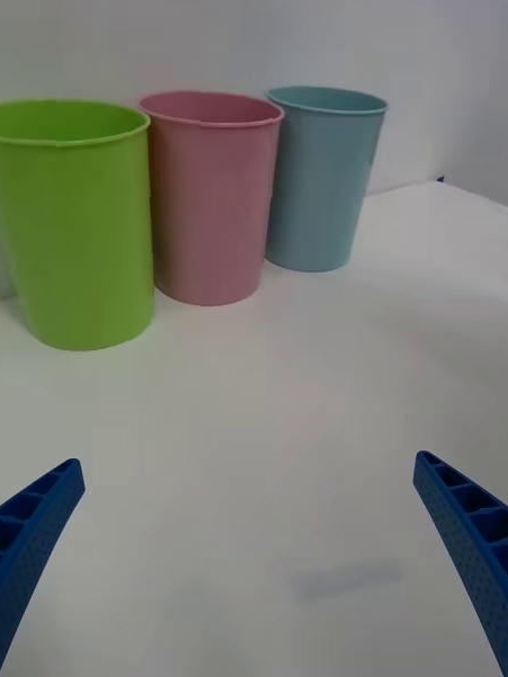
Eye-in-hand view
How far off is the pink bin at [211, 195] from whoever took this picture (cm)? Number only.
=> 48.6
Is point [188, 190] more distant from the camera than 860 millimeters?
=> No.
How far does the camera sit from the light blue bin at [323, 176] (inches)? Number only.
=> 22.8
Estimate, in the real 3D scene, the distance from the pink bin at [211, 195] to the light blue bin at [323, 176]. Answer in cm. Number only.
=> 17.6
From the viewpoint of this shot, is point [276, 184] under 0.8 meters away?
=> Yes.
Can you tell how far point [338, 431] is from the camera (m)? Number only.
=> 0.425
